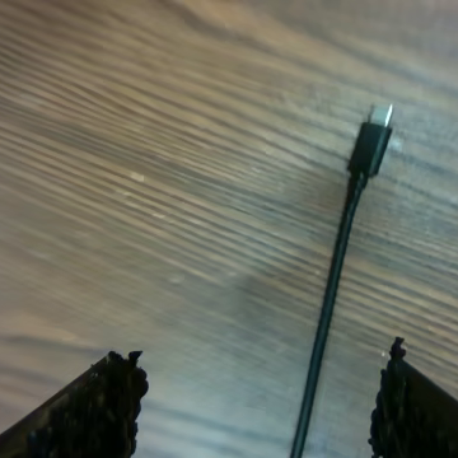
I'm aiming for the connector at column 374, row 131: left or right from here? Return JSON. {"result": "right"}
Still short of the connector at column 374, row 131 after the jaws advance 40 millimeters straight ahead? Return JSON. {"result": true}
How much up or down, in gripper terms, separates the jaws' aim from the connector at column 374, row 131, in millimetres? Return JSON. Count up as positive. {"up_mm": 38}
